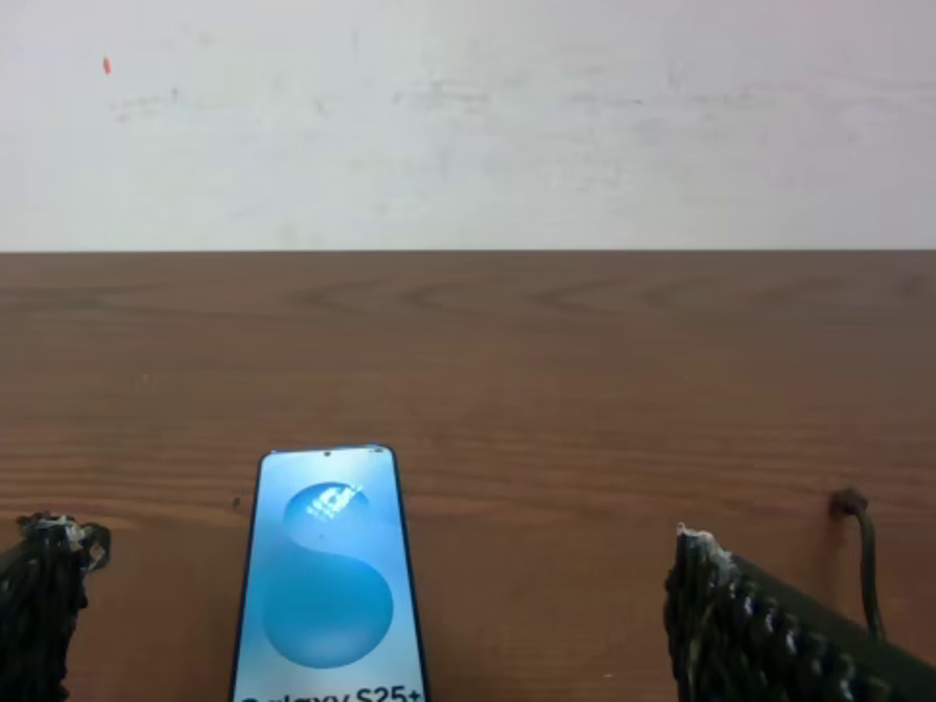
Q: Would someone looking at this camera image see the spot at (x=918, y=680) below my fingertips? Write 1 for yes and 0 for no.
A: 1
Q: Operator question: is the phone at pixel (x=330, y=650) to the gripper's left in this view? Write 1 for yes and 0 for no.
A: 1
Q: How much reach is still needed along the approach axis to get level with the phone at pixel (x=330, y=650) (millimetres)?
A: Around 104 millimeters
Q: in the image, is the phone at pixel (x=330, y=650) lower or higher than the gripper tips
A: Lower
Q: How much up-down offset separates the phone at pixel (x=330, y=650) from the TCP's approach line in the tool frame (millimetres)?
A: 148 millimeters down
